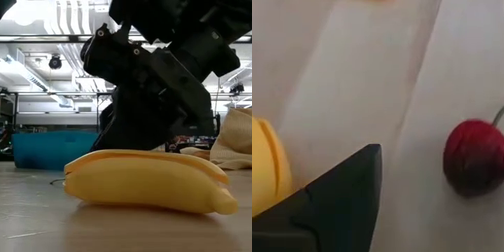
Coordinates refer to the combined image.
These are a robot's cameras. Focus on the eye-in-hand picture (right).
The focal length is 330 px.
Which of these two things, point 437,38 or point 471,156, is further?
point 437,38

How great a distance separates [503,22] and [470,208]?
76mm

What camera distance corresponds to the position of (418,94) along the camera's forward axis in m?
0.13

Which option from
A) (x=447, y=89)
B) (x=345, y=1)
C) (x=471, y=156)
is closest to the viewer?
(x=471, y=156)

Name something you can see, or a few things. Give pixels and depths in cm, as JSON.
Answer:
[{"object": "small red cherry", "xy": [475, 156], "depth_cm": 10.3}]

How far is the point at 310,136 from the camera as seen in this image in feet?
0.43

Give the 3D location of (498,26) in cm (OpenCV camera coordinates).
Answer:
(4.9, -4.1, 13.0)

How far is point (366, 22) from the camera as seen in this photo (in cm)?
14.3

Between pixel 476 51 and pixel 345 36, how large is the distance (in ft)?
0.18

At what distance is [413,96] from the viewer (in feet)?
0.42

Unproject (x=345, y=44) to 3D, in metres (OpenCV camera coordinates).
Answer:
(-0.013, -0.034, 0.141)

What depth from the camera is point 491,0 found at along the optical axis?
0.13m

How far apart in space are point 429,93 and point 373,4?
0.162 ft

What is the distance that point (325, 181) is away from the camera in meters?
0.08

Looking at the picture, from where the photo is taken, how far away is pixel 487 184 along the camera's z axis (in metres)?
0.10

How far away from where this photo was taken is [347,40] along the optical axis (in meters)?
0.14

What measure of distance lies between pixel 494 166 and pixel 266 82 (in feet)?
0.31

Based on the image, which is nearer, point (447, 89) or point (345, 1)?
point (447, 89)
